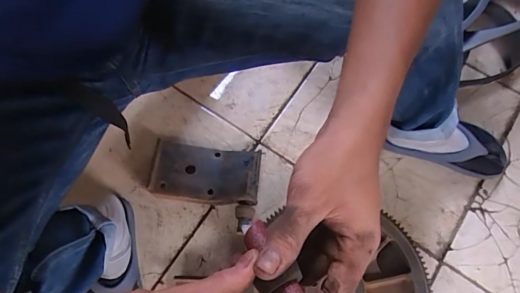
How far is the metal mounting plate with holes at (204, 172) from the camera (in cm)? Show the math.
Endpoints: (151, 167), (259, 180)
True size ≈ 20.7 cm
Size in pixels = √((259 - 151)² + (180 - 167)²) = 109 px
Focal length ≈ 370 px
Depth = focal length · true size / size in pixels = 370 · 20.7 / 109 = 70.3 cm
